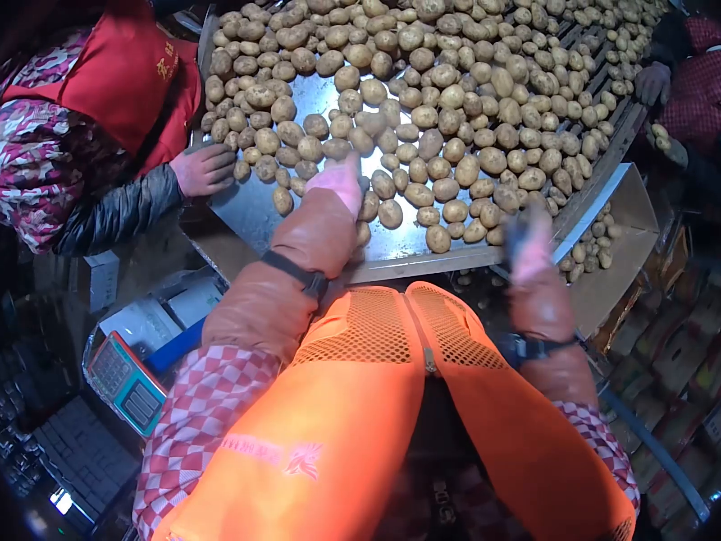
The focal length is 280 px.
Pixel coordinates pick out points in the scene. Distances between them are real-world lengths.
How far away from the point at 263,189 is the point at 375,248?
0.261m

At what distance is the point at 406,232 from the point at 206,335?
391mm

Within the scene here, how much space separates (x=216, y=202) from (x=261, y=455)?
544 mm

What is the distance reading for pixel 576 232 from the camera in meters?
0.435

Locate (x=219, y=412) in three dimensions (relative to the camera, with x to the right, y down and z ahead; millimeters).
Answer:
(-112, 113, 178)

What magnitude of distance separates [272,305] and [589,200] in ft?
1.967

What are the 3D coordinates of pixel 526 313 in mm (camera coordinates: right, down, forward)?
(238, 63, 343)

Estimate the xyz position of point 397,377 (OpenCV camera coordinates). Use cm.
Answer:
(3.0, 8.8, 21.5)

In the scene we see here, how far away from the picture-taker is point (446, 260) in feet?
1.551

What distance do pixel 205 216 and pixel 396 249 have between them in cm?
67.8

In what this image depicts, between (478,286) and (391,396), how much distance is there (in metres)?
1.179

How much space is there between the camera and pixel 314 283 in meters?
0.363

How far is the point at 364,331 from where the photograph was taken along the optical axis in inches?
11.85

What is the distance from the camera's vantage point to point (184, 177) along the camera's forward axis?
1.369 ft

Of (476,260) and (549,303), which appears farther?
(476,260)

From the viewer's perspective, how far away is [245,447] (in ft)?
0.463

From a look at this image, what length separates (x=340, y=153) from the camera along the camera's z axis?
0.462m

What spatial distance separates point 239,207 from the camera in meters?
0.542

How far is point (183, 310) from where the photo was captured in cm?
82.6
